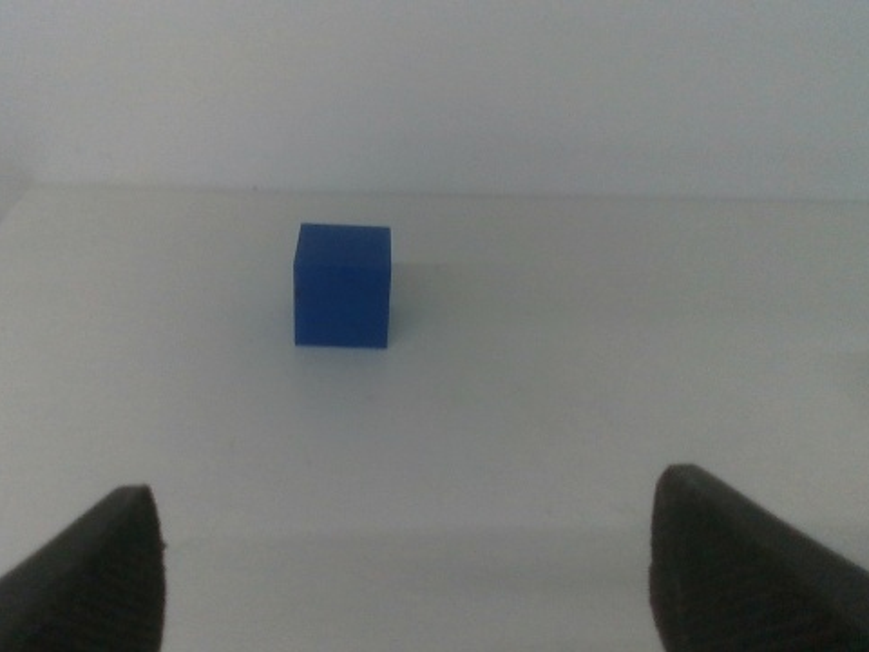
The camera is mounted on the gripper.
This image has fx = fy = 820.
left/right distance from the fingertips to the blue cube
0.027 metres to the left.
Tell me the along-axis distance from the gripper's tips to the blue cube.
Around 0.296 metres.
